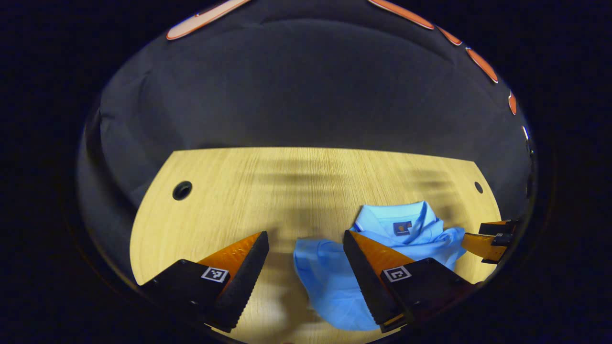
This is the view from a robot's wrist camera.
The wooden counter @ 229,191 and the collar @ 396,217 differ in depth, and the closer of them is the collar.
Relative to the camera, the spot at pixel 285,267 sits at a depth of 7.1in.
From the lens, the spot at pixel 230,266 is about 3.0in away.
